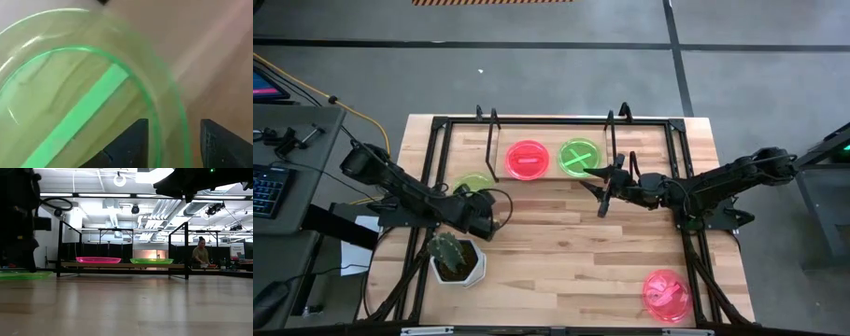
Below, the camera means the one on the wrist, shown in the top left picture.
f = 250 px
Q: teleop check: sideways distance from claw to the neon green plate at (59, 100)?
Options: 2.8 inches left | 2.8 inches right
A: 2.8 inches left
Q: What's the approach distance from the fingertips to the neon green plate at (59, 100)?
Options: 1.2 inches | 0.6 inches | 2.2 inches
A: 2.2 inches
